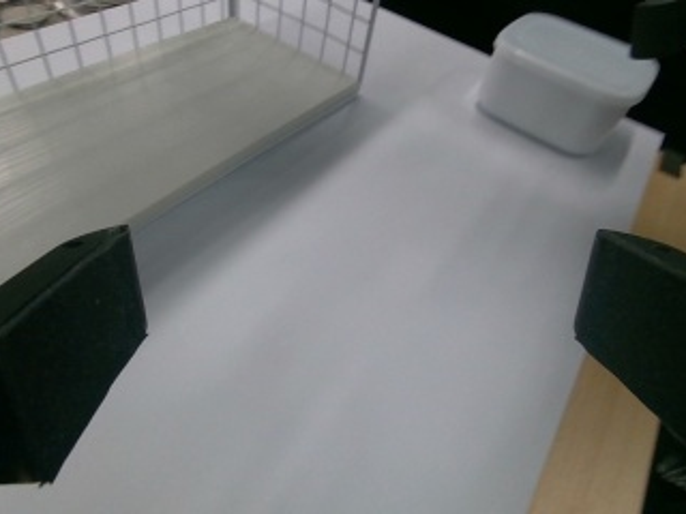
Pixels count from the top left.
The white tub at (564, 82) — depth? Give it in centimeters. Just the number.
37
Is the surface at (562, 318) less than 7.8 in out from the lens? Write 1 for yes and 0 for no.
0
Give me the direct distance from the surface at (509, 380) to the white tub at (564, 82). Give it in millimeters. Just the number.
253
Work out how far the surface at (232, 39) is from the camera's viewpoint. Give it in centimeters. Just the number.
42
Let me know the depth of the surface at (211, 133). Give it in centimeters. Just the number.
32
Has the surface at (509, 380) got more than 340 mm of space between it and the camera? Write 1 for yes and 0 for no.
0
